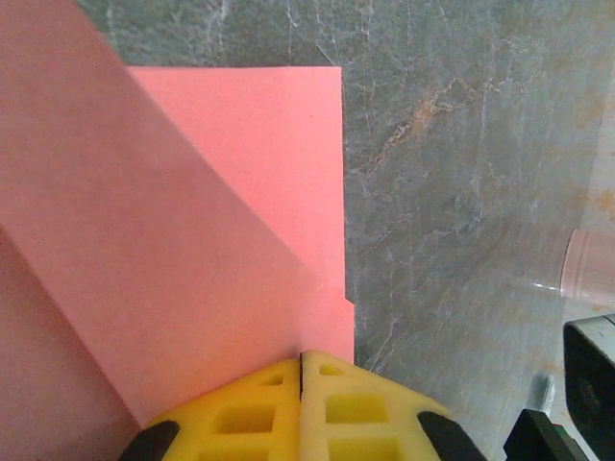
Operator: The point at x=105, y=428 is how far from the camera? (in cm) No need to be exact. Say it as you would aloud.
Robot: Six centimetres.
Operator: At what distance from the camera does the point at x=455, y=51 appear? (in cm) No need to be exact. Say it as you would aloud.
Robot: Fourteen centimetres.
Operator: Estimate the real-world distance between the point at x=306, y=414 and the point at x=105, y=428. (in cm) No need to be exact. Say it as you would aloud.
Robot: Three centimetres.
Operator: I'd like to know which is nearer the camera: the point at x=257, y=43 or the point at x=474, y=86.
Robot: The point at x=257, y=43.
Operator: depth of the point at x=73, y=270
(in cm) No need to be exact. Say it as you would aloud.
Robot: Five centimetres.
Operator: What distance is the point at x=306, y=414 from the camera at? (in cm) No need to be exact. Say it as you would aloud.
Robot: Six centimetres.
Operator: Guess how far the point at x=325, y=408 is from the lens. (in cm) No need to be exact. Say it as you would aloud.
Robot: Seven centimetres.
